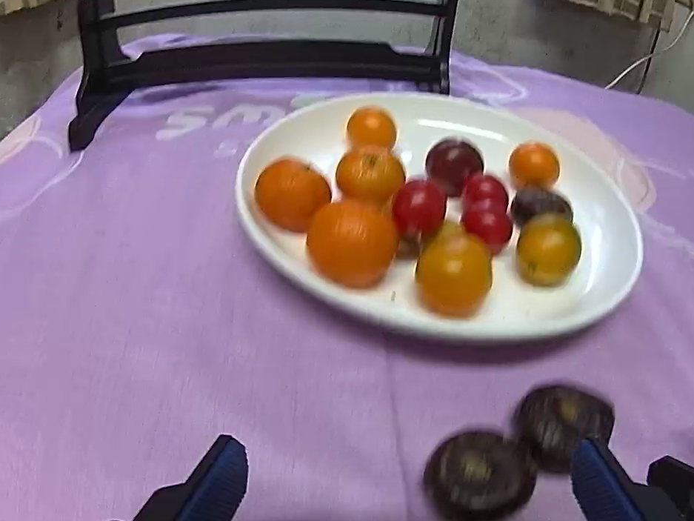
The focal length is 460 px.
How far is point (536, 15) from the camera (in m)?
0.858
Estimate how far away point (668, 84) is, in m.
0.963
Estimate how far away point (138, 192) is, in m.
0.273
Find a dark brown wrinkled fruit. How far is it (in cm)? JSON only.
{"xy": [556, 416], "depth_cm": 18.0}
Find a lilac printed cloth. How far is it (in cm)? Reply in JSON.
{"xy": [83, 316], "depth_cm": 20.1}
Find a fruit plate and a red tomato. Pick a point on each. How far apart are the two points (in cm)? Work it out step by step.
Fruit plate: at (515, 313), depth ≈ 23.8 cm
Red tomato: at (421, 202), depth ≈ 22.0 cm
Gap across the image ≈ 7.5 cm
Depth gap = 23.8 - 22.0 = 1.8 cm
Total distance = √(gap across the image² + depth gap²) = √(7.5² + 1.8²) = 7.7 cm
